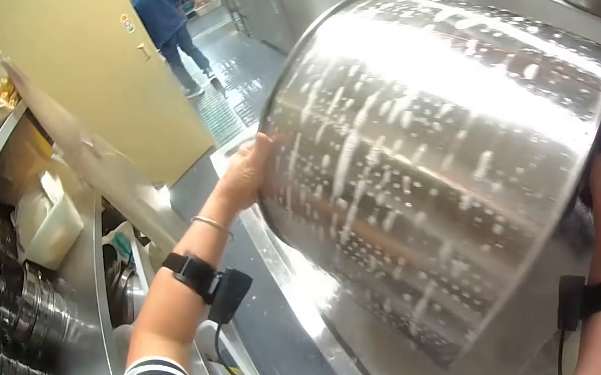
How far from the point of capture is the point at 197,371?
0.80 metres

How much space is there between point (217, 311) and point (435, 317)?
0.24 metres

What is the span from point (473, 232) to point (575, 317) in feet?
0.80

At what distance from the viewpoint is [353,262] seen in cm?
29.7

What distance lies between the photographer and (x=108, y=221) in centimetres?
127.5

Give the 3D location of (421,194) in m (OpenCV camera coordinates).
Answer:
(0.089, 0.005, 0.222)

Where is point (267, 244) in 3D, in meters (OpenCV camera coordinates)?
(-0.081, 0.133, 0.740)

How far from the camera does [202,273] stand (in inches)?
13.94

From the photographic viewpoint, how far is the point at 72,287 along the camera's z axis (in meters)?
0.64

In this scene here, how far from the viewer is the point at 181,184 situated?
2136mm

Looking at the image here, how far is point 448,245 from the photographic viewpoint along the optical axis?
0.677ft

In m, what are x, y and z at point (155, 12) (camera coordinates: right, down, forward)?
(-1.360, -1.538, 2.296)

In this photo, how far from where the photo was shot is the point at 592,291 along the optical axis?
0.24m

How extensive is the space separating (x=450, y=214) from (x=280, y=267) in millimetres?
537

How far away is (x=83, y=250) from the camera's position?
70.6cm

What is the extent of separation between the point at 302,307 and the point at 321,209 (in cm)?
38.3

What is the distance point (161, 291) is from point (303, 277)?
39.8cm
